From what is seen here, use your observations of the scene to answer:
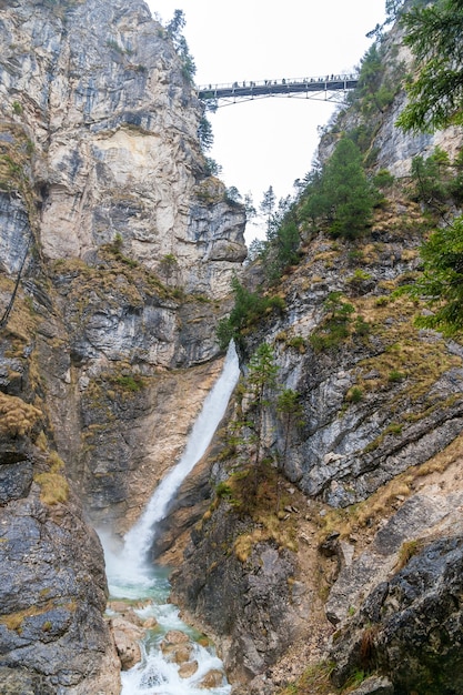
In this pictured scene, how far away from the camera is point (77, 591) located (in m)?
16.4

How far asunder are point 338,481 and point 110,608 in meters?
11.5

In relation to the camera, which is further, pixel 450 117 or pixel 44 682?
pixel 44 682

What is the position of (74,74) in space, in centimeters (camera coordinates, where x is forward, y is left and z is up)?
(5172, 1862, 3242)

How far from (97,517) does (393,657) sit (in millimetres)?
26700

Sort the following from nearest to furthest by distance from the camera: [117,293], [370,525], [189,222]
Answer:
[370,525], [117,293], [189,222]

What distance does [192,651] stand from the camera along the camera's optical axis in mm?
16391

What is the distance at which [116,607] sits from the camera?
1928 centimetres

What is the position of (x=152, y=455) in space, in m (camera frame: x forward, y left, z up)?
(34.09, 6.18, -8.49)

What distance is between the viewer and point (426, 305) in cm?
899

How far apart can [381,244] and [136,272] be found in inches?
992

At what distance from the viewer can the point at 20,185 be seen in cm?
3556

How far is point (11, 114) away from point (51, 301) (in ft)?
68.0

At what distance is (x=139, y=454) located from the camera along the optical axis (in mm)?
33906

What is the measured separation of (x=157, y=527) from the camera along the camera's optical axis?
29547 mm

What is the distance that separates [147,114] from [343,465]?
49670mm

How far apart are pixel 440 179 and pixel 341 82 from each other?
4326 centimetres

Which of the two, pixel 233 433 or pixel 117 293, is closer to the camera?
pixel 233 433

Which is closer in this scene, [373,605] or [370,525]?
[373,605]

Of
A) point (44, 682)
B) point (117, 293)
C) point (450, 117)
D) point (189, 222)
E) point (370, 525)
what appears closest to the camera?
point (450, 117)

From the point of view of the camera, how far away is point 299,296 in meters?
25.9

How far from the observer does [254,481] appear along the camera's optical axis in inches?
805

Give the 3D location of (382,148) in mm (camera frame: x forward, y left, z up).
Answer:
(40281, -13987, 18460)
